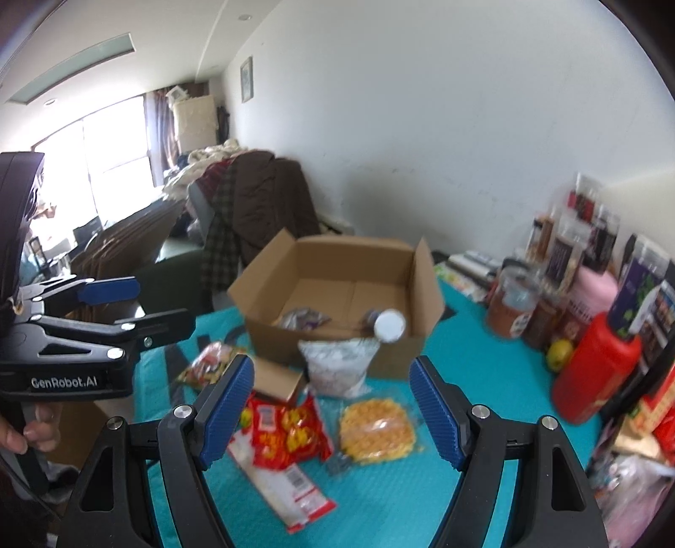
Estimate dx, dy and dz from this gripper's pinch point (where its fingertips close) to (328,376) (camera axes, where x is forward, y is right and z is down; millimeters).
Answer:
(149, -6, 62)

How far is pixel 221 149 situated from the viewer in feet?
6.315

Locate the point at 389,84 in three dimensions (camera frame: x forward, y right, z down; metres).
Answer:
(0.588, 0.170, -0.611)

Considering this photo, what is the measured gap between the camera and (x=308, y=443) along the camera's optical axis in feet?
0.755

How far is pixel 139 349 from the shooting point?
0.096m

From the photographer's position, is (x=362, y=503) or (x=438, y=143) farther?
(x=438, y=143)

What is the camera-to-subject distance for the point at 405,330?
16.09 inches

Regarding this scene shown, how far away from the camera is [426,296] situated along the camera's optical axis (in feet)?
1.084

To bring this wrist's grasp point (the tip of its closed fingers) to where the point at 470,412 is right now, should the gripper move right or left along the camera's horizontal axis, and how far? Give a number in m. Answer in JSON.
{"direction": "right", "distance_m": 0.044}

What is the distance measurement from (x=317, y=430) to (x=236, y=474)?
109 millimetres

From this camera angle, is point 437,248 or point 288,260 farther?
point 437,248

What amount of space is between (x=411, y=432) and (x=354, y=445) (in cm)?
6.4

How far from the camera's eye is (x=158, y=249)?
1.132 m

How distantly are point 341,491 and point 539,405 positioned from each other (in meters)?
0.302

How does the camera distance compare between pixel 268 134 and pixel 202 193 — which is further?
pixel 268 134

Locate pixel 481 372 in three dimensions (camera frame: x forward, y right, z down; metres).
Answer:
(0.330, 0.223, 0.127)

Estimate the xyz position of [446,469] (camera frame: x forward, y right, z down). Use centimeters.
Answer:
(21.8, 12.8, 20.5)

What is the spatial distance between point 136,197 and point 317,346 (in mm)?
3742

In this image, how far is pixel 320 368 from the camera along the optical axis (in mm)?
276

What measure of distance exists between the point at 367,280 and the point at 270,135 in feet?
4.597

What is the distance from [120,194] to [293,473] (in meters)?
3.872

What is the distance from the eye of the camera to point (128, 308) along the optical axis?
1059mm

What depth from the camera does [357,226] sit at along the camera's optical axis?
0.994m

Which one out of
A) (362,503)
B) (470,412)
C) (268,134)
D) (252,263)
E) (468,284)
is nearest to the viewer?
(470,412)

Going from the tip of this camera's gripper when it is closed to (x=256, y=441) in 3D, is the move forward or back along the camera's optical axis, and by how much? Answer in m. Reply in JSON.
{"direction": "forward", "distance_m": 0.099}

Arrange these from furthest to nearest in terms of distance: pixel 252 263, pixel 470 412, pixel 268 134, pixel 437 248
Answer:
pixel 268 134, pixel 437 248, pixel 252 263, pixel 470 412

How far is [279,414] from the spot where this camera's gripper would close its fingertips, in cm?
18.7
